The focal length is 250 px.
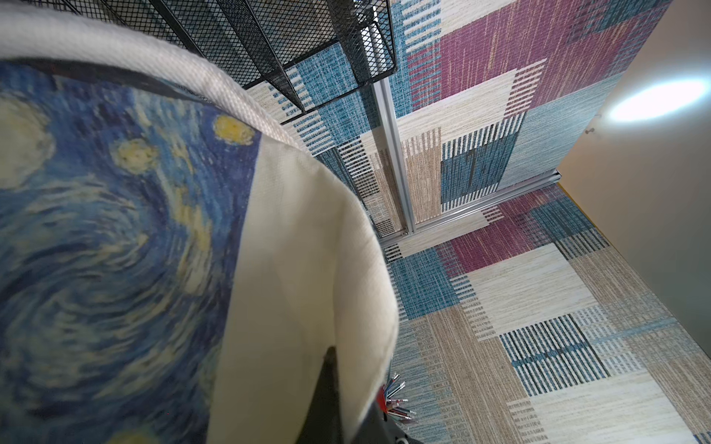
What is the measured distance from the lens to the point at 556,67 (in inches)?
21.16

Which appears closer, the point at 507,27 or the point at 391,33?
the point at 391,33

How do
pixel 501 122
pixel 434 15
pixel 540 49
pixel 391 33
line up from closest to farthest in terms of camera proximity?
pixel 391 33 < pixel 434 15 < pixel 540 49 < pixel 501 122

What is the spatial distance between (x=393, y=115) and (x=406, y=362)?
30.39 inches

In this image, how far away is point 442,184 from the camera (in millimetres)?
818

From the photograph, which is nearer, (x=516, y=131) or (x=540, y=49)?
(x=540, y=49)

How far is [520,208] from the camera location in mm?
941

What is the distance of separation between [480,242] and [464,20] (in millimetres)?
729

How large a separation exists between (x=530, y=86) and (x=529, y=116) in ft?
0.350

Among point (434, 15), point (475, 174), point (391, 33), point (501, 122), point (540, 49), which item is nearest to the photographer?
point (391, 33)

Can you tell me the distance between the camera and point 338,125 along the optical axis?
21.67 inches

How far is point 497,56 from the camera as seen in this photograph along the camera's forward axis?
48.8 cm

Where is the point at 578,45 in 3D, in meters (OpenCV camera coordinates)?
(0.478, -0.326, 0.503)

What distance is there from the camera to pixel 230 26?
348mm

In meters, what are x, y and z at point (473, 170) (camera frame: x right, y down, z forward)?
(0.409, -0.139, 0.789)

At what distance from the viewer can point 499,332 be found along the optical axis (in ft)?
2.654

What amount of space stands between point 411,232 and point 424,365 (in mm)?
451

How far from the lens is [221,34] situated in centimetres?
35.5

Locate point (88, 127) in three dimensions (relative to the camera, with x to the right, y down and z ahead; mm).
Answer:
(-87, -28, 84)

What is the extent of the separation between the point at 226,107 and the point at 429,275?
965 mm

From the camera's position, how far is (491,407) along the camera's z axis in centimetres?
74.3

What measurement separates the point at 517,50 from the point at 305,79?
16.54 inches

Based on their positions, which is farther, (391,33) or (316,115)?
(316,115)
